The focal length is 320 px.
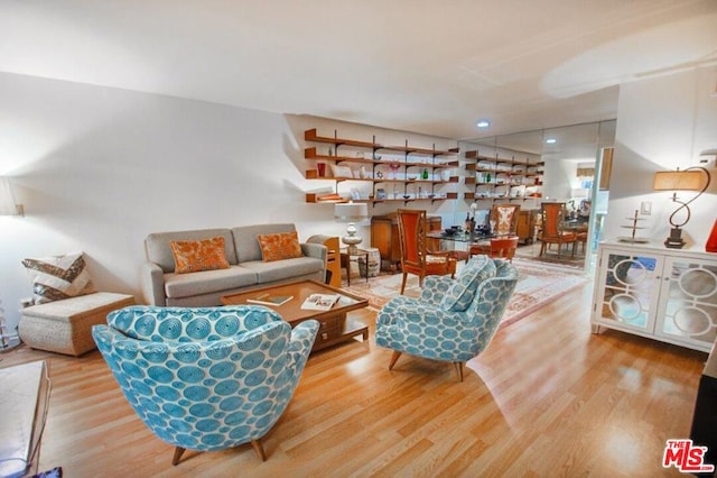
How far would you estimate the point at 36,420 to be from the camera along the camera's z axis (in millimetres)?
1896

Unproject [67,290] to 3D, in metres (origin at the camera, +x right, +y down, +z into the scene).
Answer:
(-2.71, 0.48, 2.95)

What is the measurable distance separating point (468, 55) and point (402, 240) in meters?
2.17

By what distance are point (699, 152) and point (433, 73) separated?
250 cm

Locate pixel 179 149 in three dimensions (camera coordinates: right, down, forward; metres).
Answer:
(-2.14, -1.07, 3.79)

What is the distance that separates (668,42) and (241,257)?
447 cm

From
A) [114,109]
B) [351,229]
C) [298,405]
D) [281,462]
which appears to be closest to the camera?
[281,462]

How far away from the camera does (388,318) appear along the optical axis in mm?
2377

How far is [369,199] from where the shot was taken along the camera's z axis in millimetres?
5352

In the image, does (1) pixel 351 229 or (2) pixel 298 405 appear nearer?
(2) pixel 298 405

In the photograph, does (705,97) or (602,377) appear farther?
(705,97)

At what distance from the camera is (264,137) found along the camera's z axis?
4414 millimetres

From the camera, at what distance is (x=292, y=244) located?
418 cm

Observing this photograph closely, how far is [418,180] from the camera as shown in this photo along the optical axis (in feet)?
19.4

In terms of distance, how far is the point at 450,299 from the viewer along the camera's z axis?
7.44ft

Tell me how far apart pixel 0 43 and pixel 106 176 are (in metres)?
1.33

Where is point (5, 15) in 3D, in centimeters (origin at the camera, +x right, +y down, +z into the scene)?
(-216, -137, 193)

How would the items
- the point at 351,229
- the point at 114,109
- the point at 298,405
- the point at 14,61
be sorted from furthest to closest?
the point at 351,229 > the point at 114,109 > the point at 14,61 > the point at 298,405

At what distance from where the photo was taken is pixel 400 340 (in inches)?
90.9

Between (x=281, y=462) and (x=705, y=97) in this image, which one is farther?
(x=705, y=97)

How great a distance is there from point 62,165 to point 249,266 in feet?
6.73

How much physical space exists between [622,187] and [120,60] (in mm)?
4869

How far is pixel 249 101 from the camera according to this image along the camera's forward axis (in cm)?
388
